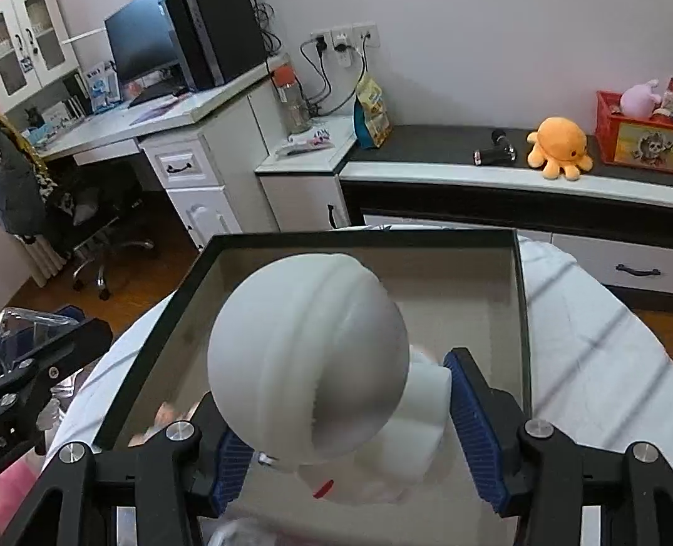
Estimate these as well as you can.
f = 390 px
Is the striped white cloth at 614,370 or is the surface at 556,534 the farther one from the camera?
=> Checking the striped white cloth at 614,370 against the surface at 556,534, the farther from the camera turns out to be the striped white cloth at 614,370.
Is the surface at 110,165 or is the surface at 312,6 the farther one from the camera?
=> Checking the surface at 110,165 against the surface at 312,6, the farther from the camera turns out to be the surface at 110,165.
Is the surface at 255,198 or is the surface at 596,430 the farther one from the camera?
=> Checking the surface at 255,198 against the surface at 596,430, the farther from the camera turns out to be the surface at 255,198.
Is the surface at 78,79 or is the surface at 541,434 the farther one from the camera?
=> Checking the surface at 78,79 against the surface at 541,434, the farther from the camera turns out to be the surface at 78,79.
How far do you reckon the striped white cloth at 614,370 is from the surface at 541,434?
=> Straight-line distance, the striped white cloth at 614,370 to the surface at 541,434: 218 mm.
